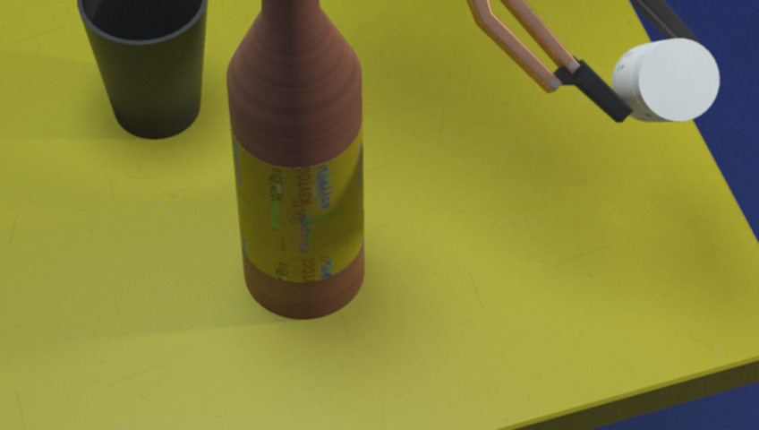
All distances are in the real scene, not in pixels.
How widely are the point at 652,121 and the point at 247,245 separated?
0.25 metres

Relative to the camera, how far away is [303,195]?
124.1cm

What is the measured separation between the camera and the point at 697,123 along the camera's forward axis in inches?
88.36

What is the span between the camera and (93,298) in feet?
4.43

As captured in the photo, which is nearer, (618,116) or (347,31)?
(618,116)

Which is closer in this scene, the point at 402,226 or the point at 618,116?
the point at 618,116

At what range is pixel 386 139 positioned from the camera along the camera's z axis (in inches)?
56.18

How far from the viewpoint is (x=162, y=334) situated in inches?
52.51

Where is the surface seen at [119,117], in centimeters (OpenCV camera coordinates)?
(-17.0, -6.4, 142.2)

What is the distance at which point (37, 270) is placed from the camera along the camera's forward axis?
136.3cm

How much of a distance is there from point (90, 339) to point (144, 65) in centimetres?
17.3

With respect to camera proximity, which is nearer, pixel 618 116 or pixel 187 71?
pixel 618 116

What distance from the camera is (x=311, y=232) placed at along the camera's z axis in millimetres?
1270

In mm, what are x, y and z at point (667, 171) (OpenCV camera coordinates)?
(187, -28, 1410)

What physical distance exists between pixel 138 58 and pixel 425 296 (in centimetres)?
23.2

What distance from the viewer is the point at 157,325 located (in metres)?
1.34

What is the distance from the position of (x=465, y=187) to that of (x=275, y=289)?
0.517 feet
